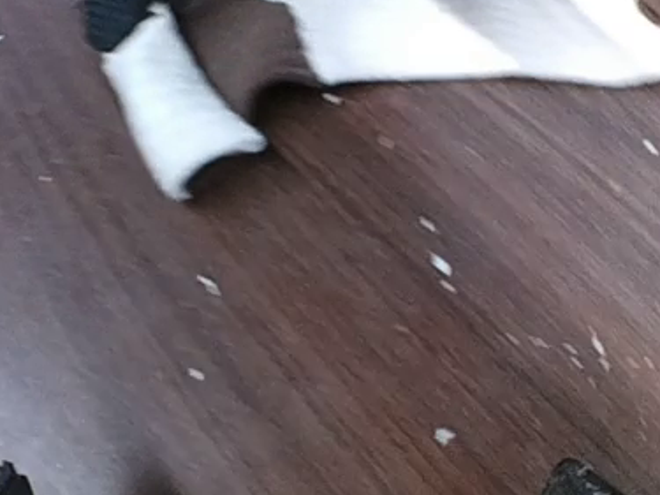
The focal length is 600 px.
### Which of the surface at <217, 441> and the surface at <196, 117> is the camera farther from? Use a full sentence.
Between the surface at <217, 441> and the surface at <196, 117>, the more distant from the lens is the surface at <196, 117>.

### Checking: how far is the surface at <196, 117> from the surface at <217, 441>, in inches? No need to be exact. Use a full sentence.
As the crow flies, the surface at <196, 117> to the surface at <217, 441> is 3 inches.

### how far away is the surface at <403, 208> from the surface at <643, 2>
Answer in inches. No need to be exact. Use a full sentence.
Between the surface at <643, 2> and the surface at <403, 208>, the distance is 6 inches.

